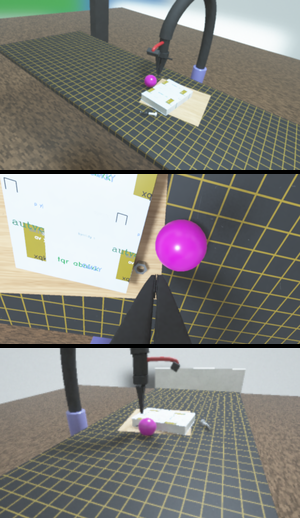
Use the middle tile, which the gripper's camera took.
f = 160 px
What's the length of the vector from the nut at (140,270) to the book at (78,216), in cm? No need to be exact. Around 12 centimeters
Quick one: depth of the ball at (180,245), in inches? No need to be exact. Around 7 inches
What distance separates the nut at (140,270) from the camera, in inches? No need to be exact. Around 10 inches
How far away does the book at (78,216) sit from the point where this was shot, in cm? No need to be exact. Around 20 centimeters
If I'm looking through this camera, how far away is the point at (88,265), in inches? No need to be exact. Around 9 inches
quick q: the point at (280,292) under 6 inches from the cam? No
